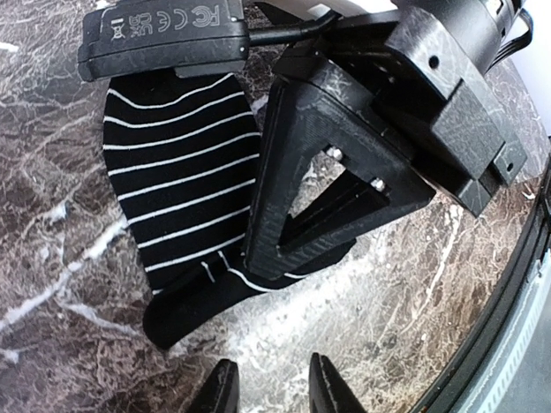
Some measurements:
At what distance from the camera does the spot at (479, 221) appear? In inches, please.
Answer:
about 9.4 in
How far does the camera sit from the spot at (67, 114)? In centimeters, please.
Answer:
about 12.0 cm
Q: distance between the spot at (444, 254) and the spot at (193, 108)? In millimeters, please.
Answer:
about 202 mm
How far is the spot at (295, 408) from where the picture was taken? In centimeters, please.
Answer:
about 13.7 cm
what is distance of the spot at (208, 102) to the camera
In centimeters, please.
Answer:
about 14.8 cm
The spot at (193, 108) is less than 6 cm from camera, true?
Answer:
nope
